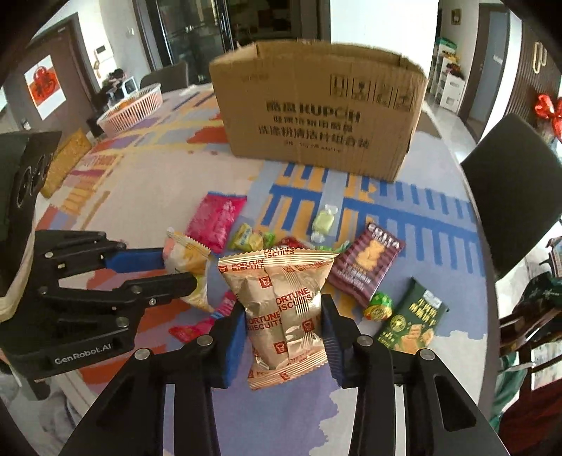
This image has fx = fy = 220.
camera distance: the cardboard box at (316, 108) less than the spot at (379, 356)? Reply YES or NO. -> NO.
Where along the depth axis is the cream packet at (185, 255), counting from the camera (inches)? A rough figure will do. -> 6
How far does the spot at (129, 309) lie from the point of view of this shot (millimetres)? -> 86
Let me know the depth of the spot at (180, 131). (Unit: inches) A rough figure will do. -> 15
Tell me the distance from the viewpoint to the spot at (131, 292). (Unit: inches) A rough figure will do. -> 4
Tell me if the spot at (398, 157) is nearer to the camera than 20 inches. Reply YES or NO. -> YES.
